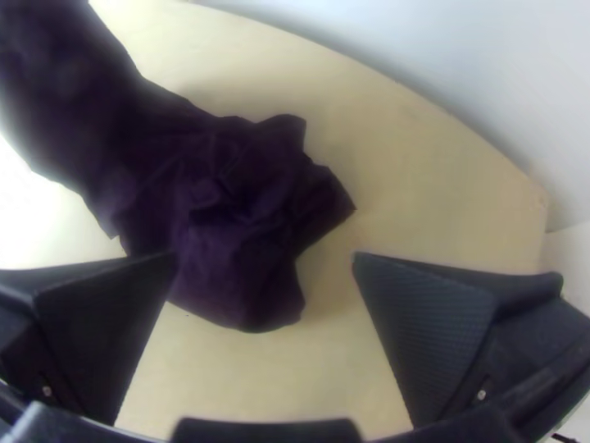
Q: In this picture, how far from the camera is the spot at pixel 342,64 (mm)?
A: The camera is 350 millimetres from the spot at pixel 342,64.
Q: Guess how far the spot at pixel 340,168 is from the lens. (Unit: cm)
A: The spot at pixel 340,168 sits about 32.4 centimetres away.
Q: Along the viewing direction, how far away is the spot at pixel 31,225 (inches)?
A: 11.3 inches or so.
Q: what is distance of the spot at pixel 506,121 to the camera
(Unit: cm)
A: It's about 39.6 centimetres away.
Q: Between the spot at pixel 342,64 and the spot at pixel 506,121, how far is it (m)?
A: Looks like 0.341 metres.
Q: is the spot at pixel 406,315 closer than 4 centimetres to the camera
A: no
